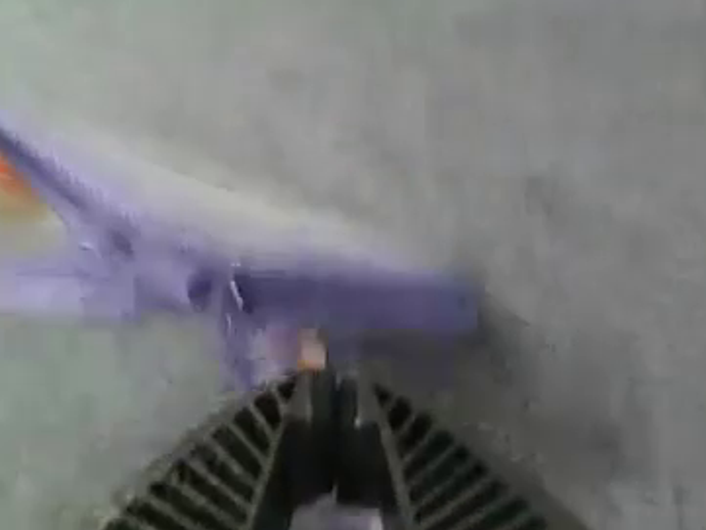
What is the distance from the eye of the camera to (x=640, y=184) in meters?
0.337

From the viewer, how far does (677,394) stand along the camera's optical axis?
0.296 metres

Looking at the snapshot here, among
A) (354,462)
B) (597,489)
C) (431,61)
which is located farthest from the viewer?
(431,61)

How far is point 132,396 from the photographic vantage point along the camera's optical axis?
347 millimetres

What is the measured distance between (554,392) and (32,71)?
12.22 inches

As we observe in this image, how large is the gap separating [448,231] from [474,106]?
6.3 cm

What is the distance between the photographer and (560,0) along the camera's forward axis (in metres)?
0.395

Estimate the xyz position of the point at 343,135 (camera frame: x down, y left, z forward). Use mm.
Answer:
(-57, 4, 387)

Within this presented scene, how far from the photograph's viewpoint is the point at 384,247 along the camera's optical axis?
1.163ft

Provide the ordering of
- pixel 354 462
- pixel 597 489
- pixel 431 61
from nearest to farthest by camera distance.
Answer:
1. pixel 354 462
2. pixel 597 489
3. pixel 431 61

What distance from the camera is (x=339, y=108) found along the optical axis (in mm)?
395

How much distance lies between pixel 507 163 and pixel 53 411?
20.5 centimetres

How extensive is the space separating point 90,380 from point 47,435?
2.5cm

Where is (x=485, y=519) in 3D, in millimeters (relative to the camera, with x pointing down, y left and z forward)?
(28, -15, 99)

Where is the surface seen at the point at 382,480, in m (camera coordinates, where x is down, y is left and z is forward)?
(0.027, -0.004, 0.115)

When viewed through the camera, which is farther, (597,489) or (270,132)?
(270,132)

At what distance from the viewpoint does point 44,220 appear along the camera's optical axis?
403 millimetres

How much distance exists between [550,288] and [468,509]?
0.233 meters

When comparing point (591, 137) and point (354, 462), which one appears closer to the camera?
point (354, 462)

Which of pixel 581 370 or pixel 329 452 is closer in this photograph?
pixel 329 452

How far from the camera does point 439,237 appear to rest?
1.148 ft

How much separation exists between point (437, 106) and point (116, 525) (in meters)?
0.307

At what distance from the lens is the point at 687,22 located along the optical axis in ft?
1.218
